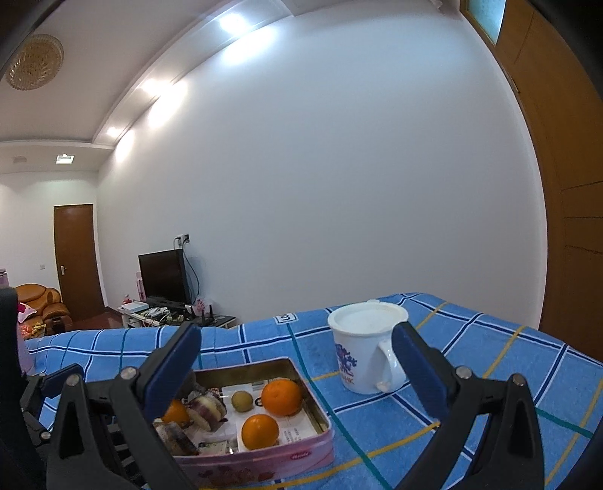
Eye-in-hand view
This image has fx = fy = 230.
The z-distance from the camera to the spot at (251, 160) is 1.39m.
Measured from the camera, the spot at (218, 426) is 0.20m away.
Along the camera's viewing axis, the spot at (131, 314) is 1.78m out.
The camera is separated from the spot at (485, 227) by 0.81m.
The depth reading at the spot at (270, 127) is 1.30m.
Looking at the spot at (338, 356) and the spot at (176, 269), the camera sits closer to the spot at (338, 356).
